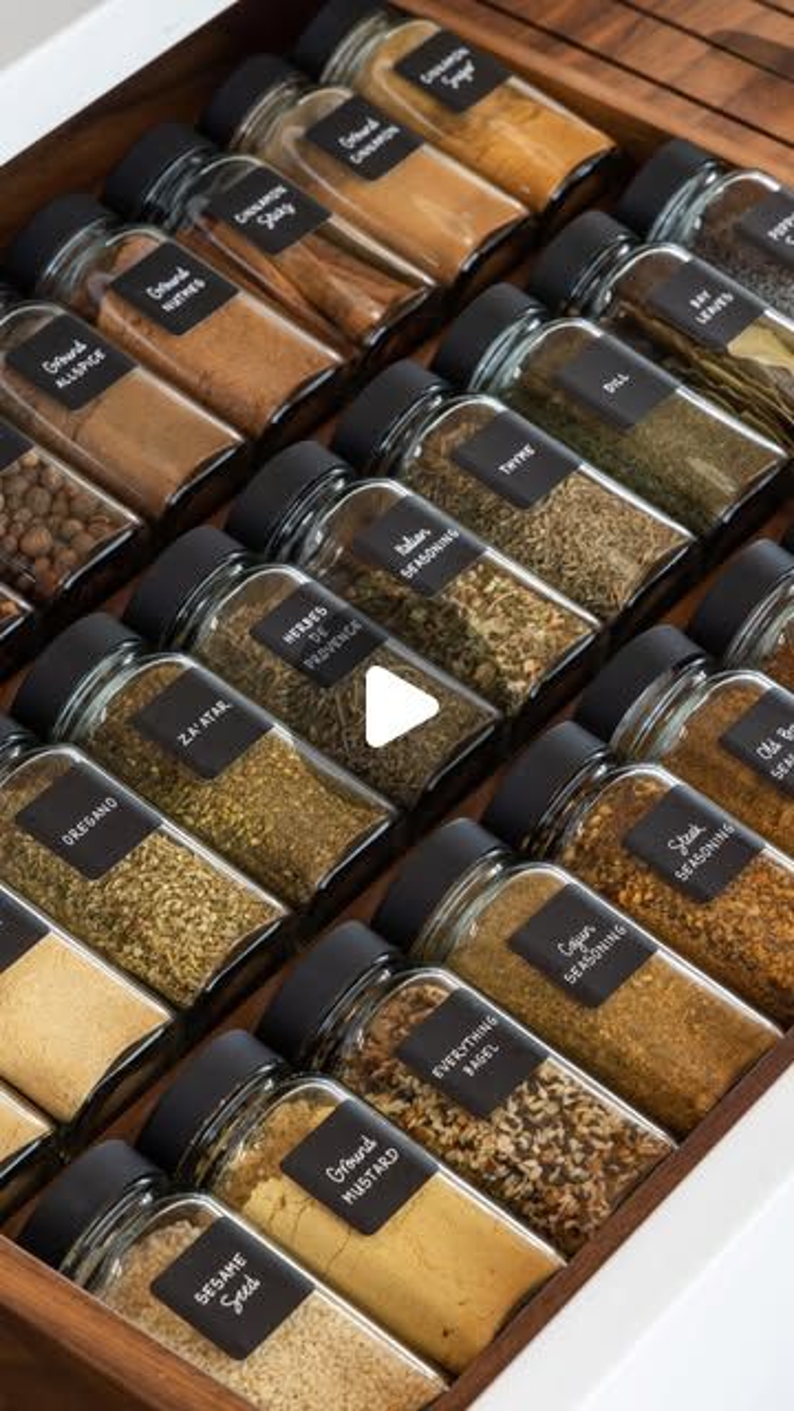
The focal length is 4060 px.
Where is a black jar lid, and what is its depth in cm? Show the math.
Location: (204, 1094)
Edges: (146, 1156), (256, 1039)
Span in the image = √((256 − 146)² + (1156 − 1039)²) = 161 px
True span ≈ 4.3 cm
Distance = focal length × true span ÷ span in the image = 4060 × 4.3 ÷ 161 = 108.4 cm
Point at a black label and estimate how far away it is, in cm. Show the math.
Location: (232, 1288)
Edges: (164, 1271), (298, 1306)
Span in the image = √((298 − 164)² + (1306 − 1271)²) = 138 px
True span ≈ 3.5 cm
Distance = focal length × true span ÷ span in the image = 4060 × 3.5 ÷ 138 = 103.0 cm
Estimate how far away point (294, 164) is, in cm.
127.5
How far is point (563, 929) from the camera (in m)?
1.091
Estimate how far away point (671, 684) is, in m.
1.155
